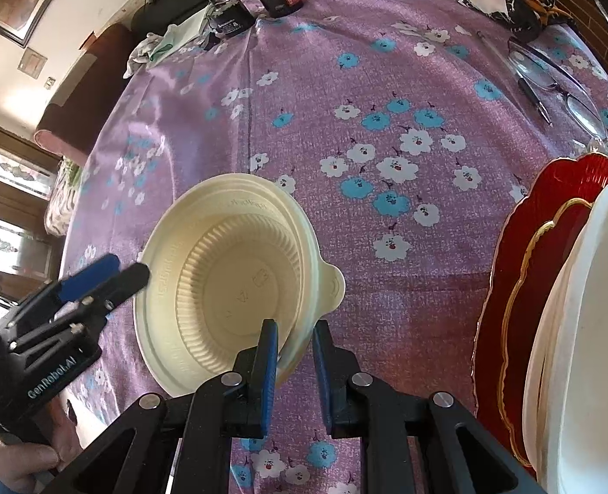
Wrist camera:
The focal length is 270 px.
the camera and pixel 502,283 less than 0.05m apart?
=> no
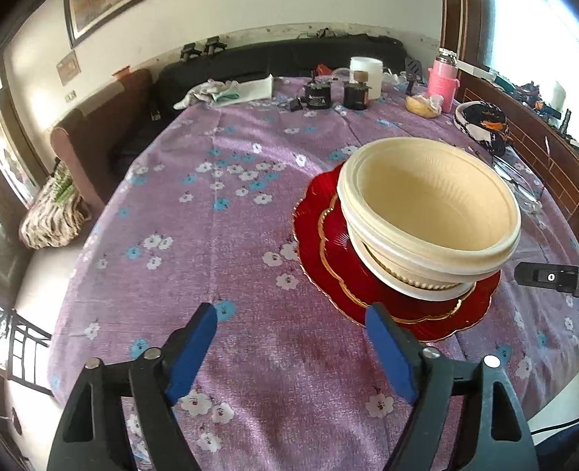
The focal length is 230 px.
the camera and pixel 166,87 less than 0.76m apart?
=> no
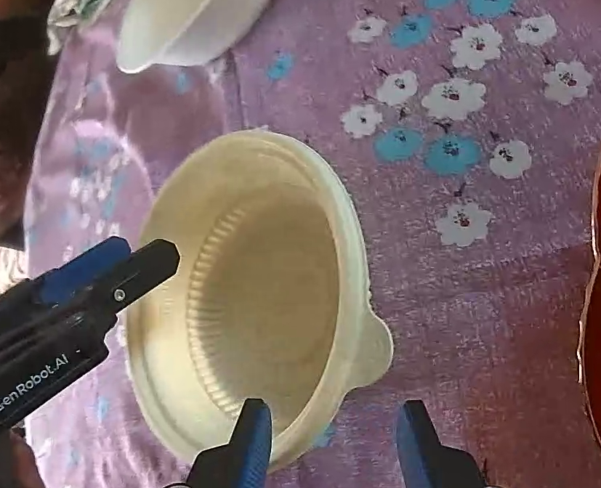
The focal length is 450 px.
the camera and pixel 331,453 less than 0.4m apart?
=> yes
